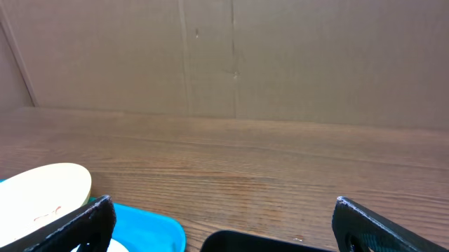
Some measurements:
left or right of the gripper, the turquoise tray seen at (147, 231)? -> left
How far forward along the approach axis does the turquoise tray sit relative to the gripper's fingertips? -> 15.1 cm
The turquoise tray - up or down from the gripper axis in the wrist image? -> down
